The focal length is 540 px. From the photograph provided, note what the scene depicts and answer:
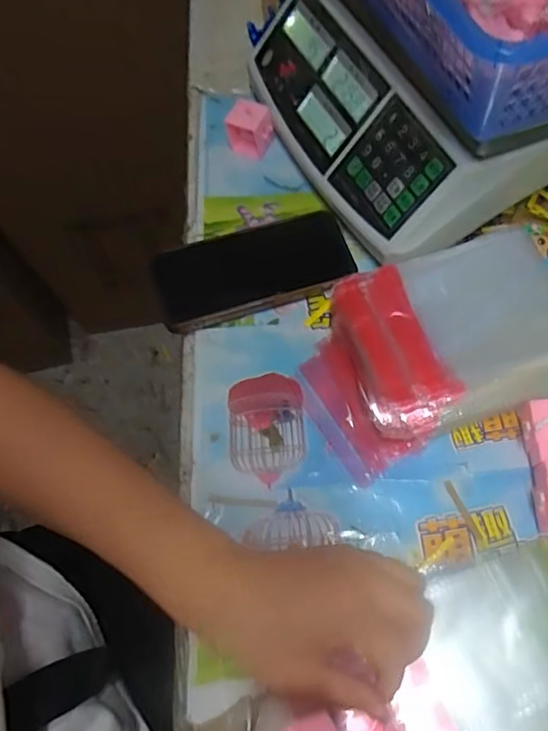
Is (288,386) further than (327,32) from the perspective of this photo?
No

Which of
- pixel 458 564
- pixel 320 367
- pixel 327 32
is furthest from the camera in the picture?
pixel 327 32

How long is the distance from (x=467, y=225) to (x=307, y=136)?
16.7cm

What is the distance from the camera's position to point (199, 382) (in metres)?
0.45

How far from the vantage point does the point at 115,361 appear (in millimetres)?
1356

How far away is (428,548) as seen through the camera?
36.1 centimetres

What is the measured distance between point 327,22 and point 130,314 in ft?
2.86

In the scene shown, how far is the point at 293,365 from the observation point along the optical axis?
44.2cm

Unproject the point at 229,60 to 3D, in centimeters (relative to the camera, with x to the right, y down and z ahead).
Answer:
(-3.4, -30.5, 62.8)

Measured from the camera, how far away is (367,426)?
40.2 cm

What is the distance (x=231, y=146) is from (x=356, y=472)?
1.098ft

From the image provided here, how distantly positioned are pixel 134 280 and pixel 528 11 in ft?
3.07

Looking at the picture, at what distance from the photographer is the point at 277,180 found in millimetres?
538

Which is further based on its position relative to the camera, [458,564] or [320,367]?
[320,367]

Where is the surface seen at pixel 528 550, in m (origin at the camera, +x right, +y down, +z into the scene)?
(0.182, 0.133, 0.344)

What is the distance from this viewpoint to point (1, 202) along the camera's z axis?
3.387 ft

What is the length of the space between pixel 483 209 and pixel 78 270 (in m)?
0.91

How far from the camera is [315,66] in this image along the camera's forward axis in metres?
0.52

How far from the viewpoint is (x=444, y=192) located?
1.364 ft

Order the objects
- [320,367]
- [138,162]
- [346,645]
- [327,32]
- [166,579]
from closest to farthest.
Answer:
[346,645] → [166,579] → [320,367] → [327,32] → [138,162]

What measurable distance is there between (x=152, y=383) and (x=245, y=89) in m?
0.81

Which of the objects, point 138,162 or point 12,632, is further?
point 138,162

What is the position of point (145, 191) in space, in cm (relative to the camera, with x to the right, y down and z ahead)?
(-18.5, -26.1, 95.7)
